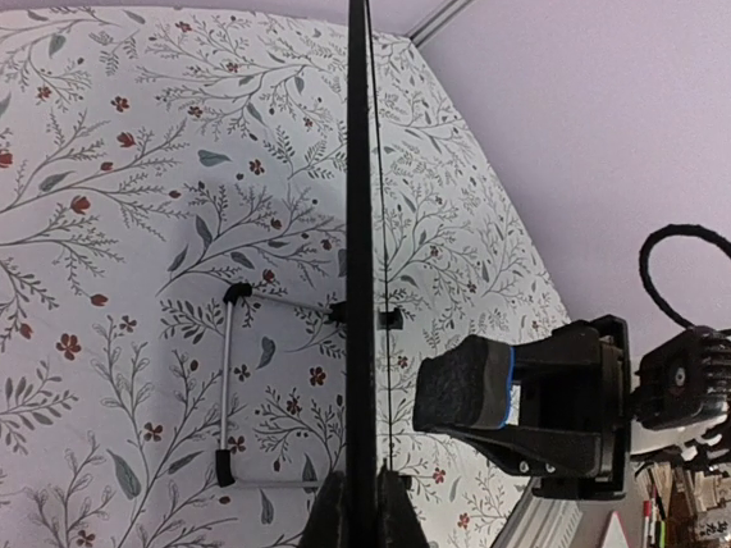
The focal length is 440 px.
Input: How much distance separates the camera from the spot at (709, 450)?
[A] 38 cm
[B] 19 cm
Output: B
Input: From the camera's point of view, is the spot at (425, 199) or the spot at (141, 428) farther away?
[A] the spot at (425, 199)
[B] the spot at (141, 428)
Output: A
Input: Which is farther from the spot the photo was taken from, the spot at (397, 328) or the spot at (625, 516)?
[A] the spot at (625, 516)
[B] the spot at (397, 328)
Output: A
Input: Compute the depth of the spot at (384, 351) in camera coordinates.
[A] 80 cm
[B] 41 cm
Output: B
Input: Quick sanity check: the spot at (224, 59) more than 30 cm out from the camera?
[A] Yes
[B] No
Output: A
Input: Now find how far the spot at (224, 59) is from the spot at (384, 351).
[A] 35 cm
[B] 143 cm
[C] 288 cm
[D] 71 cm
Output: A
